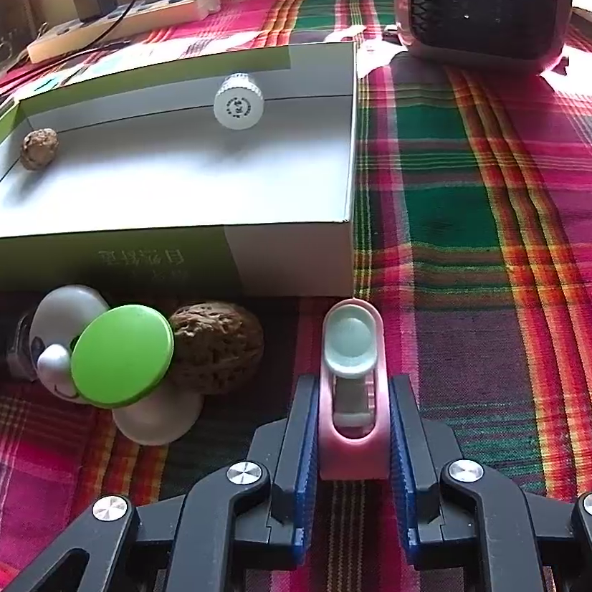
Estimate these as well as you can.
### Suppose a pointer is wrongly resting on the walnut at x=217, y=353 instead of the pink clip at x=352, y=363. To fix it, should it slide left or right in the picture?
right

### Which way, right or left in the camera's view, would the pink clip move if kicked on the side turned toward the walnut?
right

